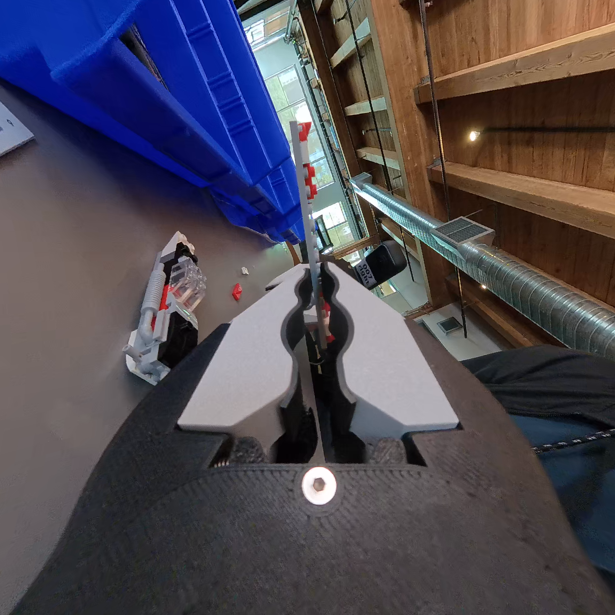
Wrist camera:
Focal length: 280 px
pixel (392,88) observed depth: 4115 millimetres
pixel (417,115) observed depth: 4345 millimetres
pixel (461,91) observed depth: 3173 millimetres
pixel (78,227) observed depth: 124 millimetres
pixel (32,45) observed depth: 104 millimetres
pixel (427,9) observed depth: 3557 millimetres
